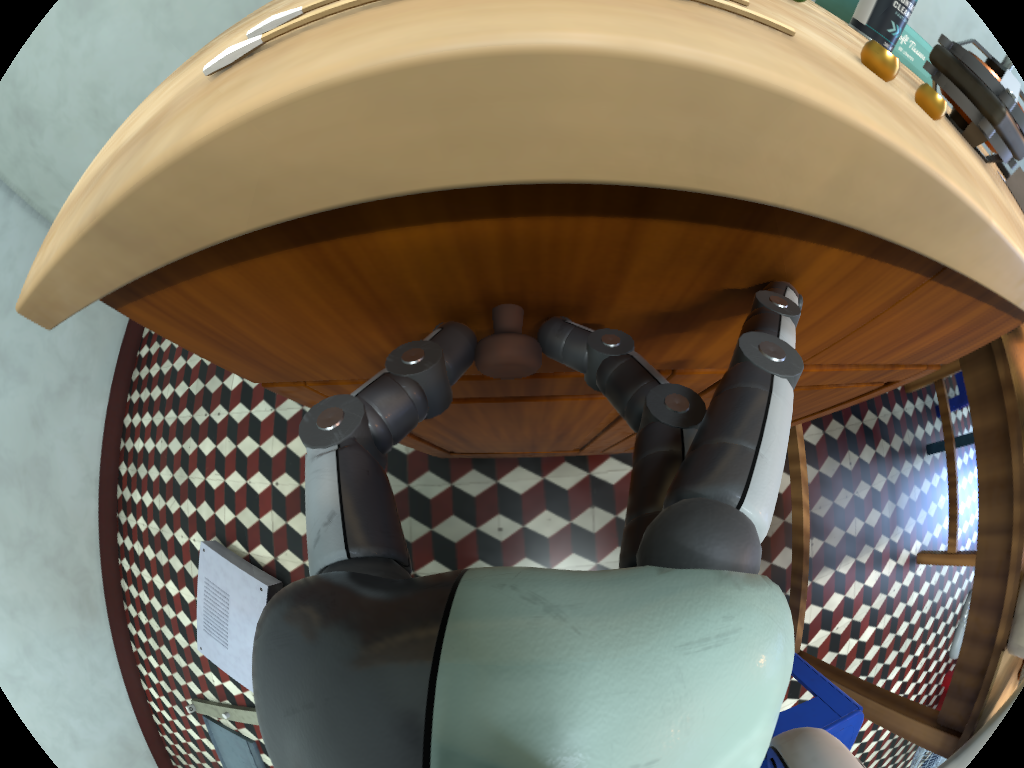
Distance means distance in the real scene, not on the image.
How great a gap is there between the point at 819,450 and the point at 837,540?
271 mm

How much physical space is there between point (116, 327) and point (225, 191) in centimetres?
178.9

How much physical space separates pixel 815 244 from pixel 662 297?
2.38 inches

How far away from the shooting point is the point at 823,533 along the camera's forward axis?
0.641 metres

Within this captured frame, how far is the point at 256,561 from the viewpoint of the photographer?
2.323 ft

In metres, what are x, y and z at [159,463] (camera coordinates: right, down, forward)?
(-1.235, 0.279, 0.800)

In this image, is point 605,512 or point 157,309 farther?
point 605,512

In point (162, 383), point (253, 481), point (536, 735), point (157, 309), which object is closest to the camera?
point (536, 735)

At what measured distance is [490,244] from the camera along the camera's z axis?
0.095 m

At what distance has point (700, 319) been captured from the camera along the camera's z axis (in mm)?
137

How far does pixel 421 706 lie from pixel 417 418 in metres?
0.090

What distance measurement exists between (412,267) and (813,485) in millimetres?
1053

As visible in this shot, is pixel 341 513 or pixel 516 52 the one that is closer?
pixel 516 52

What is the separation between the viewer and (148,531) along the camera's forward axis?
729 mm

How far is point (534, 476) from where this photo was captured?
2.454 ft

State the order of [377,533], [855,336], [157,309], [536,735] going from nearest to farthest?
[536,735], [377,533], [157,309], [855,336]

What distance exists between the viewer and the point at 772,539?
25.92 inches

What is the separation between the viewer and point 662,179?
0.162ft

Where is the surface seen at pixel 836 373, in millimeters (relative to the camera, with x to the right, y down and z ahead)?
(265, -9, 208)

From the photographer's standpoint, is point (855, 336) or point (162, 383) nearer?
point (855, 336)

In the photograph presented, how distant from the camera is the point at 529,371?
12.6 cm

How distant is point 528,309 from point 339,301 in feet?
0.233

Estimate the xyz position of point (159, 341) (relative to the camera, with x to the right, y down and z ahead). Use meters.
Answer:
(-1.431, -0.173, 0.946)
